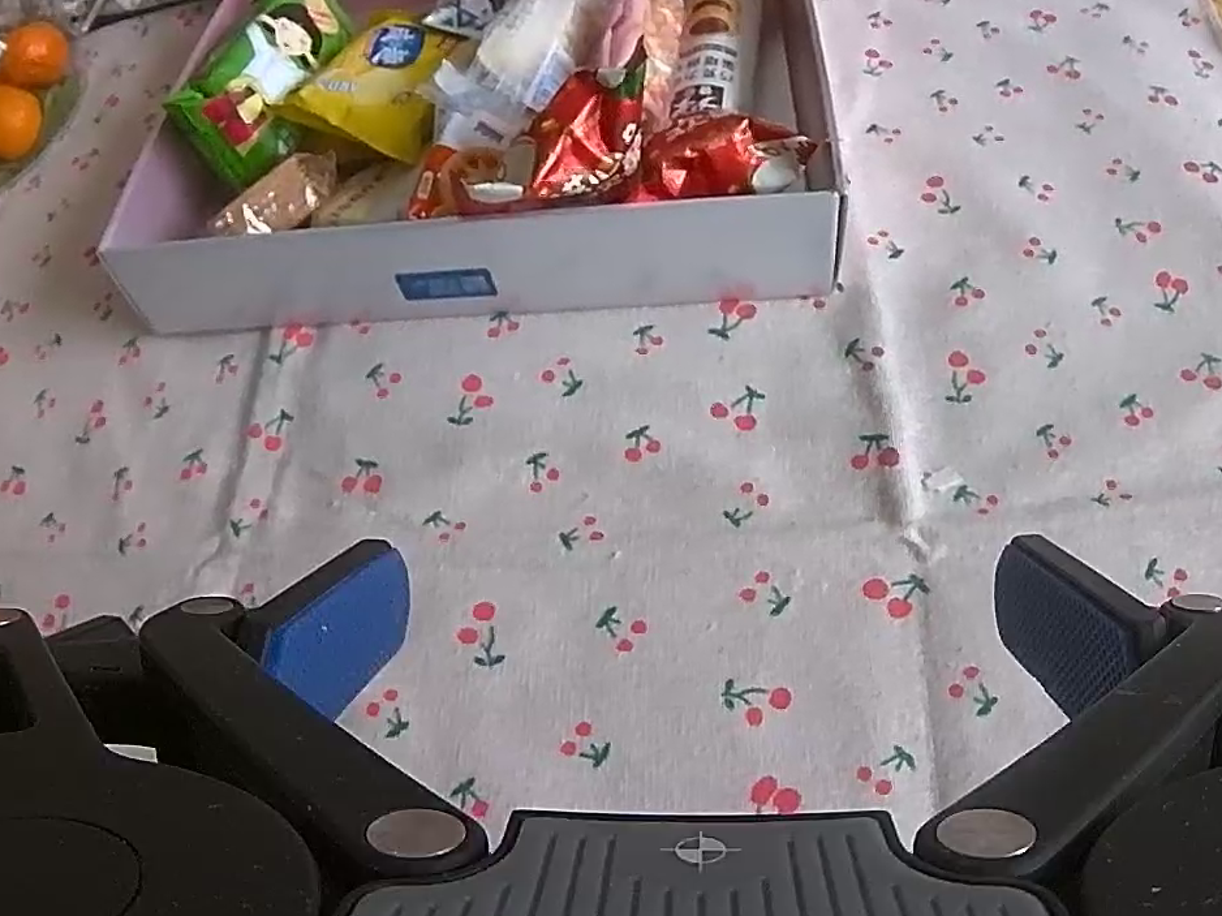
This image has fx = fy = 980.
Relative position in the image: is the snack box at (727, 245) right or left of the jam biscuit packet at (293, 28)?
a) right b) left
a) right

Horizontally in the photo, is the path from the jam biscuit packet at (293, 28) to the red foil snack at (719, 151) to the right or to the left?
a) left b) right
b) right

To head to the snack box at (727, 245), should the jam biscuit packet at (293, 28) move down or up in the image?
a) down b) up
a) down

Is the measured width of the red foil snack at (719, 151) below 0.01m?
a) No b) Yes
a) No

